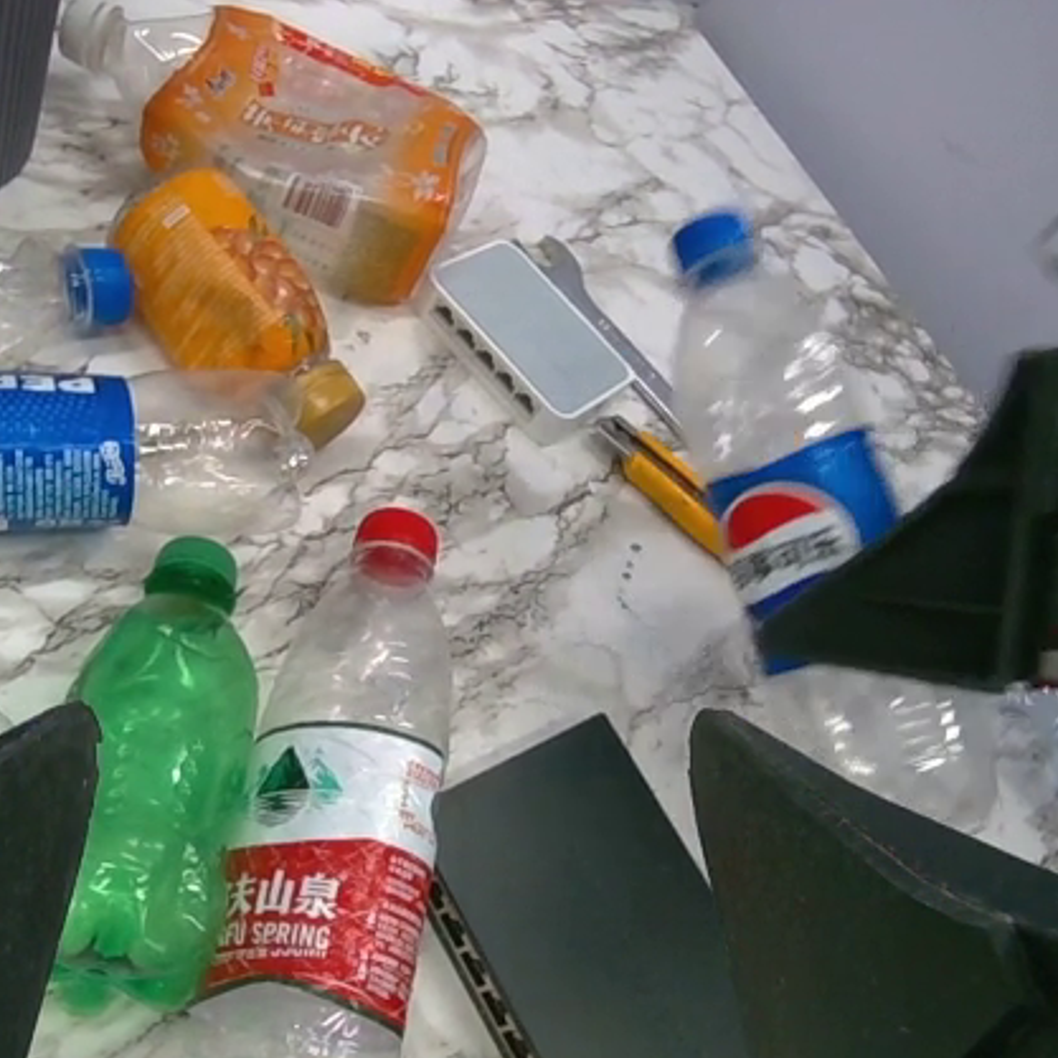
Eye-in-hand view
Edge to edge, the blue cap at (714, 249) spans 27 mm.
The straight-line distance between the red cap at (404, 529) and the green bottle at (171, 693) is 117 mm.
